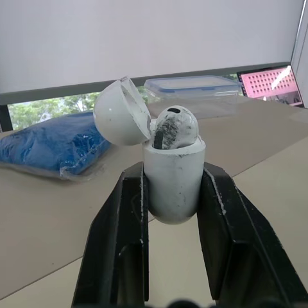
depth at the upright earbud case at (173, 182) (cm):
7.6
farther of pixel (153, 47) and pixel (7, 125):
pixel (153, 47)
Euclidean distance pixel (7, 125) to the upright earbud case at (173, 182) (cm):
64.4
depth at pixel (79, 42) (cm):
67.0
nearer of pixel (134, 113) and pixel (202, 94):
pixel (134, 113)
camera-nearest of pixel (296, 51) and pixel (79, 80):
pixel (79, 80)
